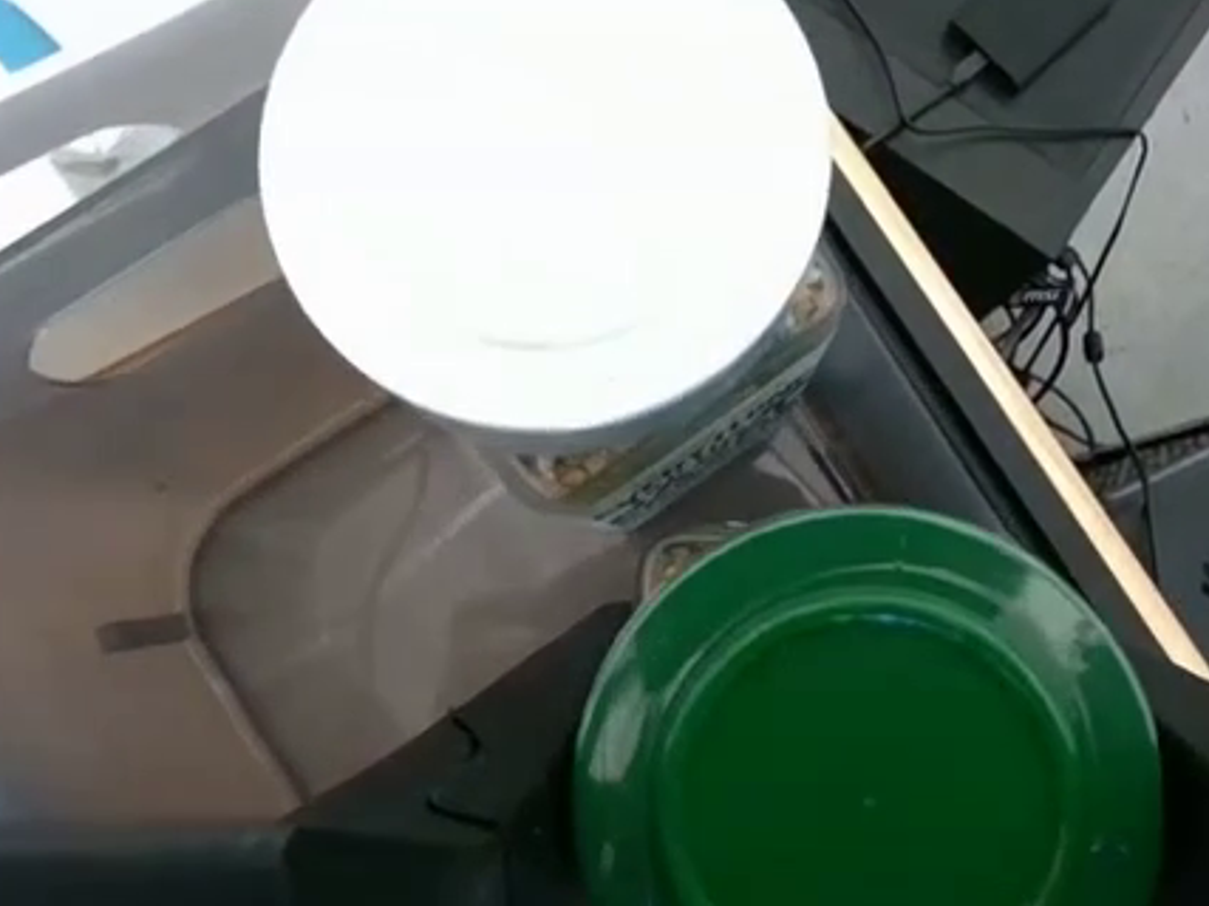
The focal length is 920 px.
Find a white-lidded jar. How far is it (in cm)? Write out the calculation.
Pixel: (545, 176)
Endpoints: (273, 247), (816, 247)
Size in pixels = 816 - 273 = 543 px
Physical size: about 4.1 cm
Distance = focal length * physical size / size in pixels = 920 * 4.1 / 543 = 6.9 cm
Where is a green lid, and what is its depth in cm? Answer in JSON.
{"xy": [864, 743], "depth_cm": 6.4}
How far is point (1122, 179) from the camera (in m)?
1.08
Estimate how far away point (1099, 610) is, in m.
0.16
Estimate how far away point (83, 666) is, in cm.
17.2
